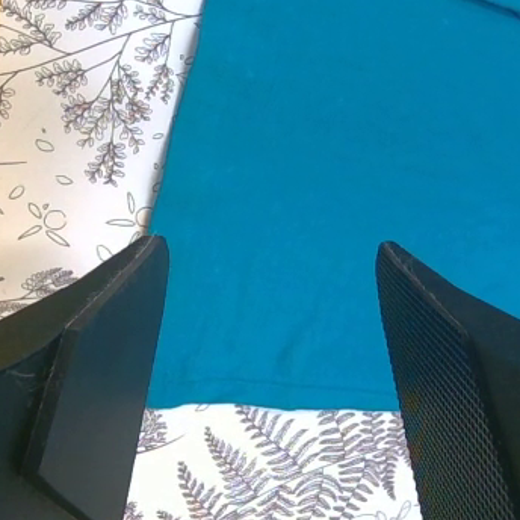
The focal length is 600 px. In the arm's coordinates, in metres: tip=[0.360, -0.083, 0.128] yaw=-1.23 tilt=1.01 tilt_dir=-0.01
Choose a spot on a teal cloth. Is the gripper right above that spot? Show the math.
Teal cloth: at (463, 62)
Spot straight below the gripper: (139, 233)
Error right in the picture ≈ 0.177 m
Error up in the picture ≈ 0.093 m
Picture right, in the arm's axes = (cos(yaw), sin(yaw)) = (cos(-1.23), sin(-1.23)) = (0.334, -0.942)
Picture up, in the arm's axes = (-sin(yaw), cos(yaw)) = (0.942, 0.334)
Move = error right × picture right + error up × picture up = 0.177 × (0.334, -0.942) + 0.093 × (0.942, 0.334) = (0.147, -0.136) m
New position = tip + move = (0.360, -0.083) + (0.147, -0.136) = (0.507, -0.219) m
Length of the move = √(0.147² + (-0.136)²) = 0.200 m
Lined up (within 0.02 m)? 0.200 ≥ 0.02, so no
